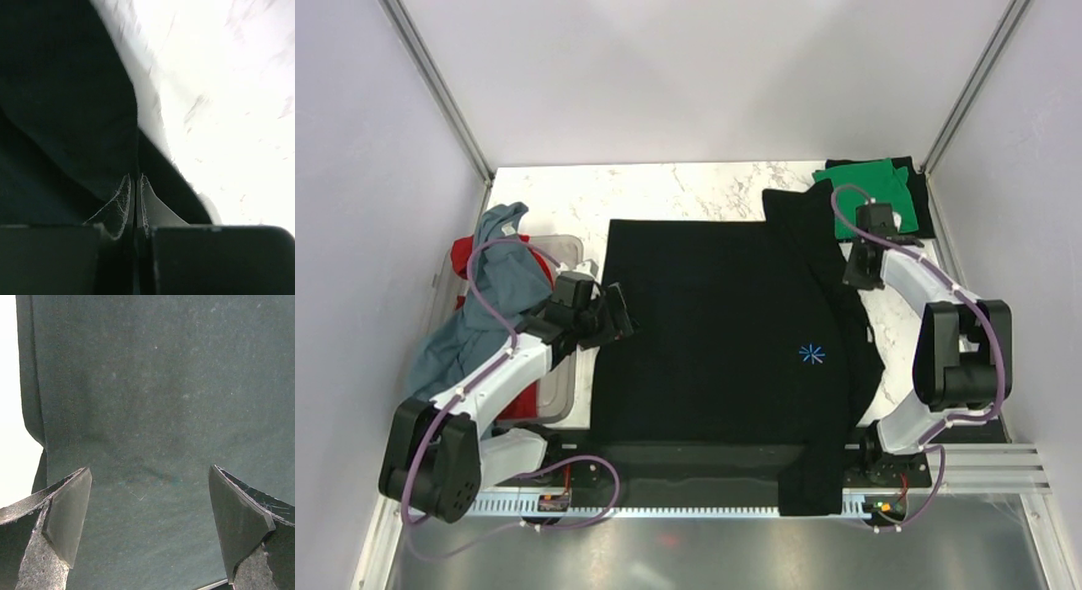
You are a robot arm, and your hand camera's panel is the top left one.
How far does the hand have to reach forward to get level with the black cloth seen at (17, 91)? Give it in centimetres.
6.7
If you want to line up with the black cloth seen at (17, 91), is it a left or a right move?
left
